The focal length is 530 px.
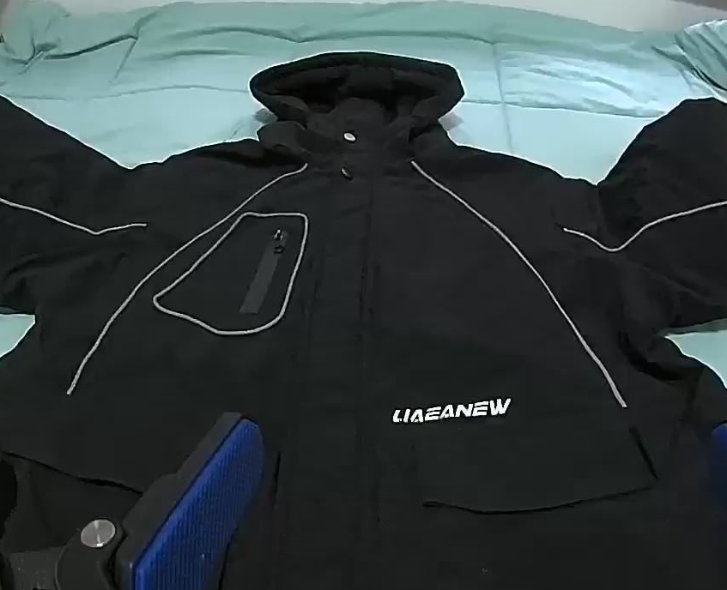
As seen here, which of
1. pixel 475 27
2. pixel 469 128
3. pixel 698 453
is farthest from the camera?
pixel 475 27

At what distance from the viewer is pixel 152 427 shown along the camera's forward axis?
1.032ft

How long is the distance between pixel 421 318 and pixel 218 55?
77.4 centimetres

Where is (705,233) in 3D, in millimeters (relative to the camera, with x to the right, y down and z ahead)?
(295, -53, 385)

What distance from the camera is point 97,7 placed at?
1.017 metres

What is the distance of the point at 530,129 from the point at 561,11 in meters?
0.475

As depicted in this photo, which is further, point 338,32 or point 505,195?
point 338,32

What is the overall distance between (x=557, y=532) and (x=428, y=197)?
1.169 ft

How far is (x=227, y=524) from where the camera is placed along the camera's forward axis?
9.8cm

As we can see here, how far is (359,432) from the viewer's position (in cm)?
31.8

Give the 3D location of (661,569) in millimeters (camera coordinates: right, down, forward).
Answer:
(150, 153, 221)

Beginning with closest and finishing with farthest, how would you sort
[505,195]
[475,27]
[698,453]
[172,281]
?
[698,453], [172,281], [505,195], [475,27]

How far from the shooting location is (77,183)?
0.497m

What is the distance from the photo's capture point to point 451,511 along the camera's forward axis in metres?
0.273

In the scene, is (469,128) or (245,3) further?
(245,3)

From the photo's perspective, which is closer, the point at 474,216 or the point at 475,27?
the point at 474,216

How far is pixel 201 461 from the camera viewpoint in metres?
0.099

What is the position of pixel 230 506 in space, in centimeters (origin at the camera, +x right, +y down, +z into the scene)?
(-2.9, 4.3, 10.1)

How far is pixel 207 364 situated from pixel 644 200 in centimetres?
40.3

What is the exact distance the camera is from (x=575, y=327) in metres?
0.377

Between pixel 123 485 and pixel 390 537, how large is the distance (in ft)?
0.530

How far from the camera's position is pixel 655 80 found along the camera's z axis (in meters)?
0.805

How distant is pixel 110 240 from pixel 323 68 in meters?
0.389
